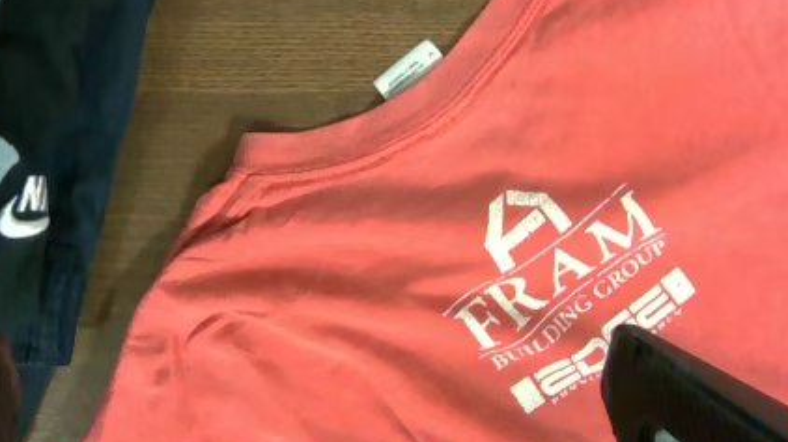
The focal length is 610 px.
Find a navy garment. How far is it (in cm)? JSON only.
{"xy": [25, 293], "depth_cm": 24.1}
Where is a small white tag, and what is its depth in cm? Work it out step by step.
Pixel: (422, 58)
Edges: (381, 92), (436, 47)
Size in the image = √((436 - 381)² + (92 - 47)²) = 71 px
Real size ≈ 3.3 cm
Distance from the camera = focal length · real size / size in the image = 610 · 3.3 / 71 = 28.4 cm
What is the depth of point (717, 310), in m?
0.281
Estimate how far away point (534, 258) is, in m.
0.279
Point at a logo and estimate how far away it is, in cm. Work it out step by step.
Pixel: (17, 228)
Edges: (23, 189), (23, 237)
Size in the image = 237 - 189 = 48 px
Real size ≈ 1.9 cm
Distance from the camera = focal length · real size / size in the image = 610 · 1.9 / 48 = 24.1 cm
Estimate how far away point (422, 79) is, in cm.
28.1
